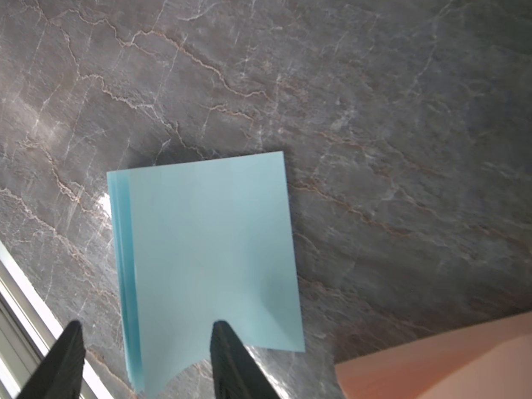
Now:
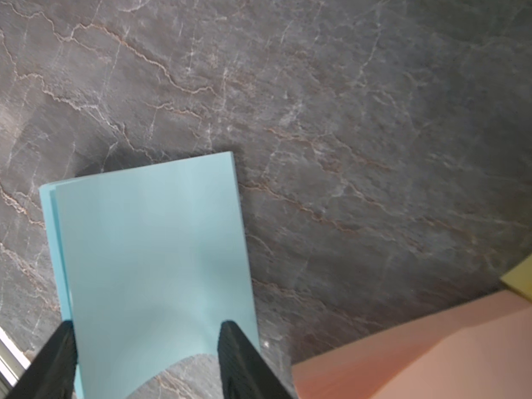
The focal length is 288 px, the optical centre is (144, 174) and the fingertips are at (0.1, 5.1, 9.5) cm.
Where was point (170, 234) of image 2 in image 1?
[219, 226]
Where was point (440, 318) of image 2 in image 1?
[493, 326]
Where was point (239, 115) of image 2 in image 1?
[291, 118]
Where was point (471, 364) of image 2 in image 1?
[528, 373]
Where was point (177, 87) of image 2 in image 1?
[231, 90]
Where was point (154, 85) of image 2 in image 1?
[208, 88]
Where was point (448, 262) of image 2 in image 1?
[504, 271]
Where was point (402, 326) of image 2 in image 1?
[452, 332]
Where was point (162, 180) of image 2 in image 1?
[215, 175]
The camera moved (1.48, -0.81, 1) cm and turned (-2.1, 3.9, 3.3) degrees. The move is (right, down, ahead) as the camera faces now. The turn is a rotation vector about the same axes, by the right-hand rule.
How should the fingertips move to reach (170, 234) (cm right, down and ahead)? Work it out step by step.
Match in image 1: (219, 226)
Lens distortion: small
With the camera's turn undone = (219, 226) rotated by (2.1, -3.9, -3.3) degrees = (201, 211)
Disparity in x = 201 − 170 = 31 px
Pixels from centre = 201 − 144 = 57 px
Depth = (focal length × move right − pixels from centre × move ahead) / disparity = (288 × 1.48 − 57 × 1) / 31 = (426.24 − 57) / 31 = 369.24 / 31 = 11.9 cm
Right of the camera ≈ 1.0 cm
Down from the camera ≈ 2.3 cm
Offset = (right, down, depth) − fingertips = (1.0, 2.3, 11.9) − (0.1, 5.1, 9.5) = (0.9, -2.8, 2.4) cm
If I closed now, would that point be between the fingertips? no
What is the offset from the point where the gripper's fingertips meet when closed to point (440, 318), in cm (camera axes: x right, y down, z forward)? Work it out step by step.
Match in image 1: (493, 326)
Lens distortion: small
With the camera's turn undone = (493, 326) rotated by (2.1, -3.9, -3.3) degrees = (450, 284)
Disparity in y = 284 − 318 = -34 px
Pixels from centre = 284 − 174 = 110 px
Depth = (focal length × move down − pixels from centre × move ahead) / disparity = (288 × (-0.81) − 110 × 1) / (-34) = (-233.28 − 110) / (-34) = -343.28 / (-34) = 10.1 cm
Right of the camera ≈ 10.4 cm
Down from the camera ≈ 4.7 cm
Offset = (right, down, depth) − fingertips = (10.4, 4.7, 10.1) − (0.1, 5.1, 9.5) = (10.3, -0.4, 0.6) cm
If I closed now, would that point be between the fingertips? no
